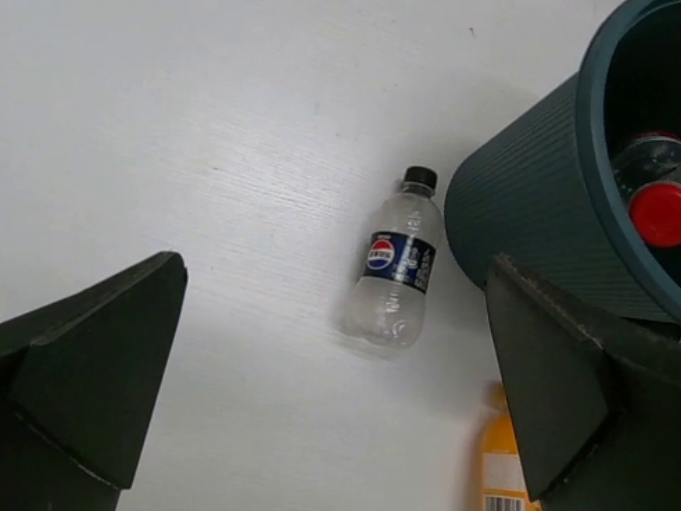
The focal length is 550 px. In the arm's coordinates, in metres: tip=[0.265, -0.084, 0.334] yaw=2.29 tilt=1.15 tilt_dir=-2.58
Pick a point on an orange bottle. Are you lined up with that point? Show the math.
Orange bottle: pixel (505, 506)
Going straight down, the gripper lands at: (222, 312)
Error right in the image ~ 0.222 m
Error up in the image ~ -0.150 m
Image right, in the arm's axes = (cos(yaw), sin(yaw)) = (cos(2.29), sin(2.29)) = (-0.659, 0.752)
Image up, in the arm's axes = (-sin(yaw), cos(yaw)) = (-0.752, -0.659)
Move = error right * image right + error up * image up = 0.222 * (-0.659, 0.752) + (-0.150) * (-0.752, -0.659) = (-0.033, 0.266) m
Target = tip + move = (0.265, -0.084) + (-0.033, 0.266) = (0.232, 0.182) m
Distance to move = sqrt((-0.033)**2 + 0.266**2) = 0.268 m
Lined up (within 0.02 m)? 0.268 >= 0.02, so no
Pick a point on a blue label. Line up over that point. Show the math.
Blue label: pixel (400, 258)
Going straight down, the gripper lands at: (222, 312)
Error right in the image ~ 0.133 m
Error up in the image ~ 0.043 m
Image right, in the arm's axes = (cos(yaw), sin(yaw)) = (cos(2.29), sin(2.29)) = (-0.659, 0.752)
Image up, in the arm's axes = (-sin(yaw), cos(yaw)) = (-0.752, -0.659)
Move = error right * image right + error up * image up = 0.133 * (-0.659, 0.752) + 0.043 * (-0.752, -0.659) = (-0.120, 0.072) m
Target = tip + move = (0.265, -0.084) + (-0.120, 0.072) = (0.145, -0.012) m
Distance to move = sqrt((-0.120)**2 + 0.072**2) = 0.140 m
Lined up before the move (within 0.02 m)? 0.140 >= 0.02, so no
